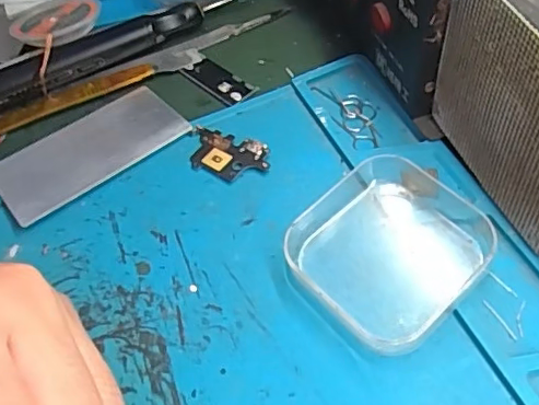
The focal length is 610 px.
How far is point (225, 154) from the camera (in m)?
0.265
